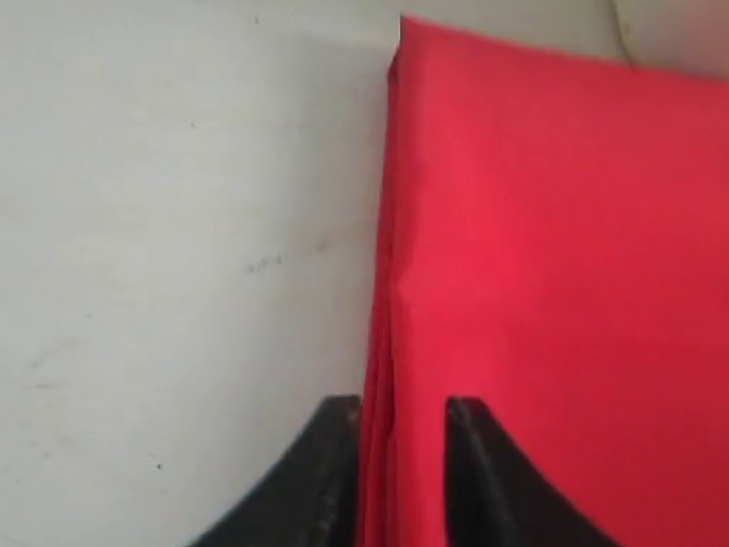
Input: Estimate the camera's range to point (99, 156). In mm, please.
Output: 288 millimeters
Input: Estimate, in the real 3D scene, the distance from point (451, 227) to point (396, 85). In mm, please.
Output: 79 millimeters
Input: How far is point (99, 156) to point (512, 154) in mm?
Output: 164 millimeters
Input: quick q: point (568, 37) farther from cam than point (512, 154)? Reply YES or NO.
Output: YES
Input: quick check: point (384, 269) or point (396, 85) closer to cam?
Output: Point (384, 269)
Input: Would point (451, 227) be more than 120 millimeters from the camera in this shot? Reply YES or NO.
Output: YES
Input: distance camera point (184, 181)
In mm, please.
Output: 286 millimeters
